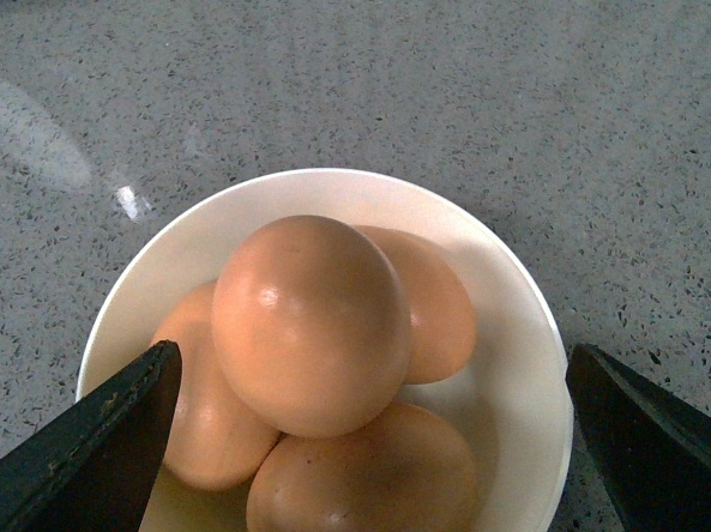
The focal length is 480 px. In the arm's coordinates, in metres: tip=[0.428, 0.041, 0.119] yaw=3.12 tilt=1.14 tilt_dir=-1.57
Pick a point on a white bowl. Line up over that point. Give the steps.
White bowl: pixel (507, 400)
Going straight down, the gripper lands at: (365, 357)
Gap right in the image ≈ 0.038 m
Gap up in the image ≈ 0.001 m
Image right, in the arm's axes = (cos(yaw), sin(yaw)) = (cos(3.12), sin(3.12)) = (-1.000, 0.022)
Image up, in the arm's axes = (-sin(yaw), cos(yaw)) = (-0.022, -1.000)
Move = gap right × image right + gap up × image up = 0.038 × (-1.000, 0.022) + 0.001 × (-0.022, -1.000) = (-0.038, 0.000) m
Goal = tip + move = (0.428, 0.041) + (-0.038, 0.000) = (0.390, 0.041) m
Length of the move = √((-0.038)² + 0.000²) = 0.038 m
Lined up before moving (within 0.02 m)? 0.038 ≥ 0.02, so no
